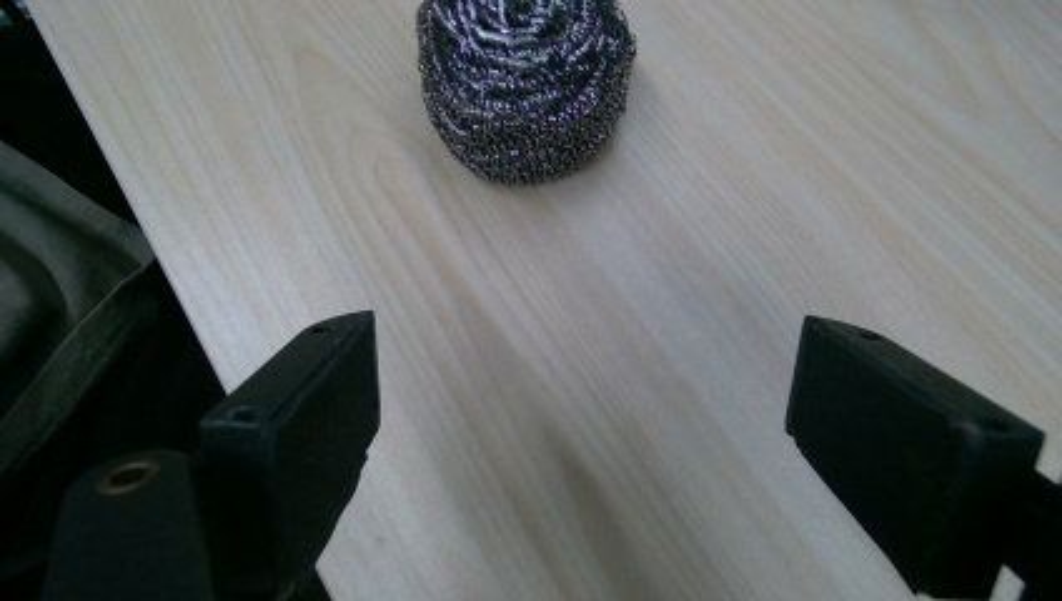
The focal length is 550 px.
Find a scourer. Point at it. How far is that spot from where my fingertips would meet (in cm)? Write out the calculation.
Where the fingertips would meet: pixel (573, 331), depth ≈ 11.2 cm
Scourer: pixel (527, 83), depth ≈ 13.4 cm
Ahead = object depth − fingertip depth = 13.4 − 11.2 = 2.2 cm
Right of the fingertips ≈ -1.0 cm
Down from the fingertips ≈ -6.0 cm
Total distance = √(ahead² + right² + down²) = √(2.2² + (-1.0)² + (-6.0)²) = 6.5 cm
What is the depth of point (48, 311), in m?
0.247
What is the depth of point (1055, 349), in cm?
15.1
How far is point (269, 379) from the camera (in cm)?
7.2
